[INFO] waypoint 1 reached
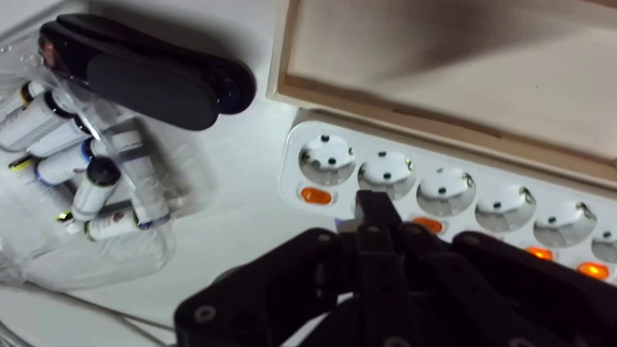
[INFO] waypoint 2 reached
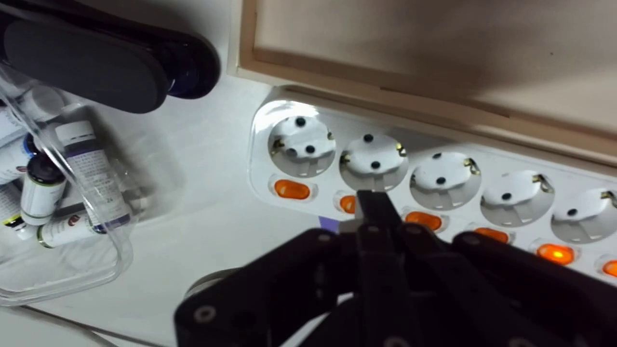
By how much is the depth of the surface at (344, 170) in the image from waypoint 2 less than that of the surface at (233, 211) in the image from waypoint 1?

0.109 m

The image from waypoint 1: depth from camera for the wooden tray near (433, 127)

0.242 m

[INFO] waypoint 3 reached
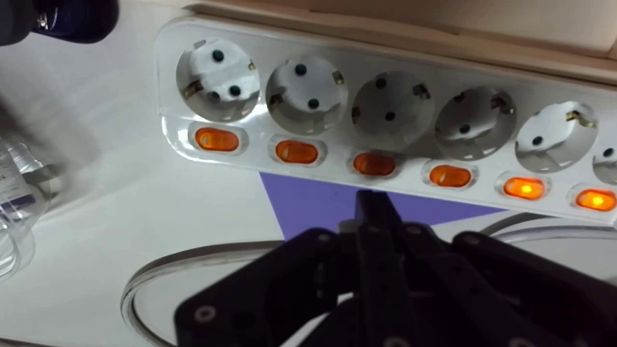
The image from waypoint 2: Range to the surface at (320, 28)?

0.202 m

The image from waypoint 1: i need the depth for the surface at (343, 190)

0.251 m

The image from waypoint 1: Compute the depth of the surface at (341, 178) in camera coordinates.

0.252 m

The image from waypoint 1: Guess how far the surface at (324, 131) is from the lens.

0.229 m

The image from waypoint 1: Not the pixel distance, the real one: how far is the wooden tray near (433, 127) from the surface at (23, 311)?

0.517 m

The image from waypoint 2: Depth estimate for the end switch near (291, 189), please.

0.218 m

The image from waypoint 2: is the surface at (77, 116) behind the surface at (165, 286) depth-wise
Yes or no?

No

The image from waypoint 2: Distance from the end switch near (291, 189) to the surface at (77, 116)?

0.164 m

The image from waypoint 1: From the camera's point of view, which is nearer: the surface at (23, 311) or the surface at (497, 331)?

The surface at (497, 331)

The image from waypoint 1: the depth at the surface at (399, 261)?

0.103 m

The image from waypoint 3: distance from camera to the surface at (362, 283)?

0.092 m

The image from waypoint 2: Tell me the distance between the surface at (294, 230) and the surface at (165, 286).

0.147 m

